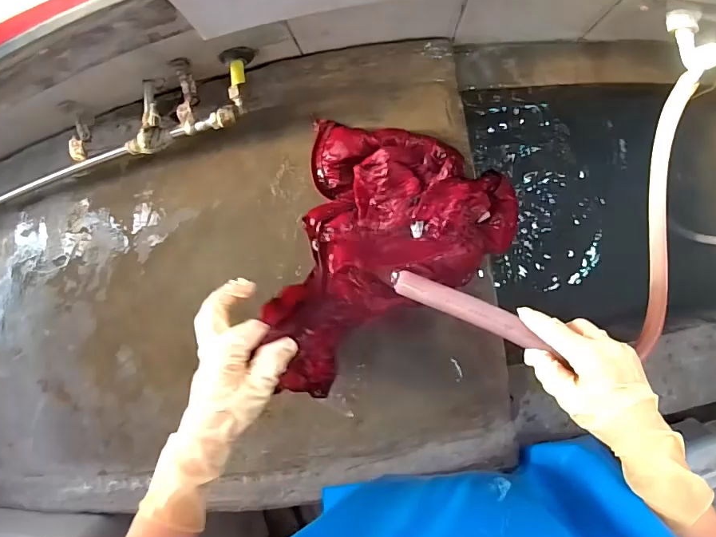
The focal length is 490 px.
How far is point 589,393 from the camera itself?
1.176 feet

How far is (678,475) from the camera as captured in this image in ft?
1.01

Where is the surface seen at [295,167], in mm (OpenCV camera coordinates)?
(-82, -132, 632)

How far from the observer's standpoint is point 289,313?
448 millimetres

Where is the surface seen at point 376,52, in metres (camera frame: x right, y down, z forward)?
(0.021, -0.282, 0.599)

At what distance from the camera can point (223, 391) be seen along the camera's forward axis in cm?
39.6

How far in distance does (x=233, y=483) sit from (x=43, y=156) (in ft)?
1.89

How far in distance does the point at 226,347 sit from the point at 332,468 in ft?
1.02

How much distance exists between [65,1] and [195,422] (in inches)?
14.40

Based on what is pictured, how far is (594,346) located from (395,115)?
39.0cm

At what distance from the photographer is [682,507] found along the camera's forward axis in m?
0.29

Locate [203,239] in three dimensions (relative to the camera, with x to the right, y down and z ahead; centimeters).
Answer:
(-20.6, -4.0, 63.5)

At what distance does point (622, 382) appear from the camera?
1.120 feet

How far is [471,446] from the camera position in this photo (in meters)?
0.62

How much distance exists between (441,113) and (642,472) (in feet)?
1.58

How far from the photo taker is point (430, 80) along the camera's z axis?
1.977ft

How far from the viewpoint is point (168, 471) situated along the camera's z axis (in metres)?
0.38

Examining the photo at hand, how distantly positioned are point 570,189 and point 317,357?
1.783 feet
